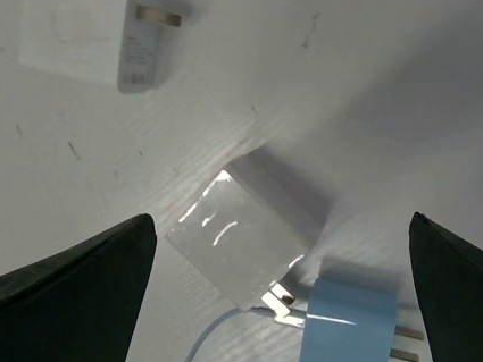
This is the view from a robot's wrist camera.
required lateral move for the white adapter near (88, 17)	Left.
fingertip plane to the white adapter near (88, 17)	10.2cm.
